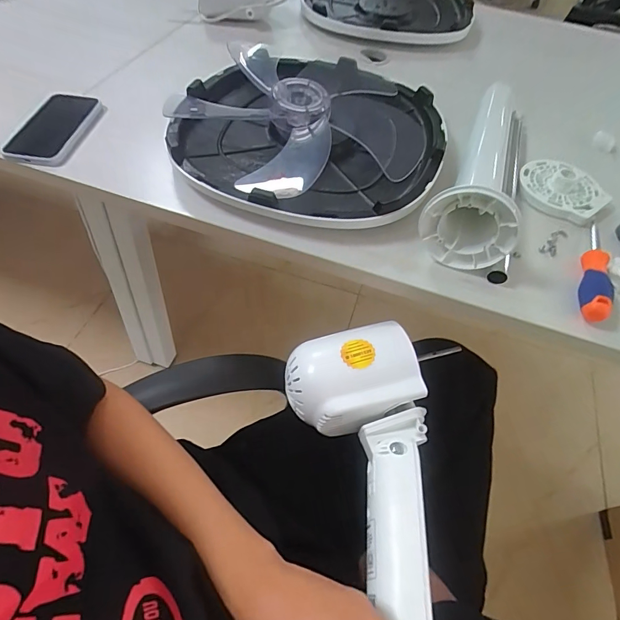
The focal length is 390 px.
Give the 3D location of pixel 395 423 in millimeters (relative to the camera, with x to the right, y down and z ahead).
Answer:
(95, 127, 440)

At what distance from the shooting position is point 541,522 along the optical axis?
1.04m

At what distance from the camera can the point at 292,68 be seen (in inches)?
28.47

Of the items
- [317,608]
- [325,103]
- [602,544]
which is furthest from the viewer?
[602,544]

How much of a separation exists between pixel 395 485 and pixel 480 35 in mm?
950

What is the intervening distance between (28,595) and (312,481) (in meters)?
0.30

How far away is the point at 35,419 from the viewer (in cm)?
25.8

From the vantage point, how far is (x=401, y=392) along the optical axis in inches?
17.09

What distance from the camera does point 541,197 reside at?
1.858ft

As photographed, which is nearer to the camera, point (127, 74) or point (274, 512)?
point (274, 512)

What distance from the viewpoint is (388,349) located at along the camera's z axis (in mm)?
460

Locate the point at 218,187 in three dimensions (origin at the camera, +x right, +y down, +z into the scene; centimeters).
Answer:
(-11.4, -15.3, 49.4)

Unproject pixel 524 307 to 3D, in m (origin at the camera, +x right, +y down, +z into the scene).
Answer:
(0.253, -0.002, 0.466)

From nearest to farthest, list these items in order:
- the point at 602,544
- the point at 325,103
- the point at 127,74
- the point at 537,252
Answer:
1. the point at 537,252
2. the point at 325,103
3. the point at 127,74
4. the point at 602,544

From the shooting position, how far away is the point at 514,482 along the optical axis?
3.549 ft

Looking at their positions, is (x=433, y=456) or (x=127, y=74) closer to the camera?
(x=433, y=456)

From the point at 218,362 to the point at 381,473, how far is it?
0.808ft

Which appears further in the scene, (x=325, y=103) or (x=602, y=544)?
(x=602, y=544)

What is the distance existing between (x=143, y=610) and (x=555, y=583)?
110.1 cm

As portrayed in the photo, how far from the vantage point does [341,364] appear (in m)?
0.45

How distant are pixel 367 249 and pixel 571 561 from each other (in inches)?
41.15

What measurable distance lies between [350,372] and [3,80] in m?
1.07

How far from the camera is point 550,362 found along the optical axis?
1.33 metres
